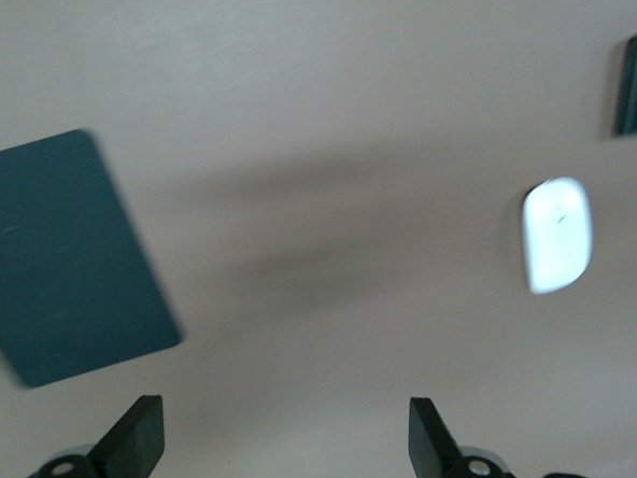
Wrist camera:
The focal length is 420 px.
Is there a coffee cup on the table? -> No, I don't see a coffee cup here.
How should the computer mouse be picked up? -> Gently, by its two long sides.
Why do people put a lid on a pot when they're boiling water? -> The lid keeps heat in, so the water boils sooner.
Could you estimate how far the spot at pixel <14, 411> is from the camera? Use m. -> Roughly 0.397 m.
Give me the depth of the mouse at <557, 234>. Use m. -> Roughly 0.401 m.
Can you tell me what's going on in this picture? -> The camera looks down on a pale, smooth surface with a dark teal mat-like item on the left and a white mouse on the right. Another dark object is cut off at the right edge, and two black gripper fingers reach in from the bottom.
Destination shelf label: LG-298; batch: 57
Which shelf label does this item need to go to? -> It should go to the shelf labelled LG-298.
